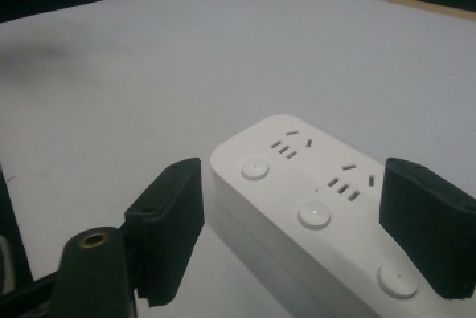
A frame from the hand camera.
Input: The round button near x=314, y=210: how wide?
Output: 14 mm
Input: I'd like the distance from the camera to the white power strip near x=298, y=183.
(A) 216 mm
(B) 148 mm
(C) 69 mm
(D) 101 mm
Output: B
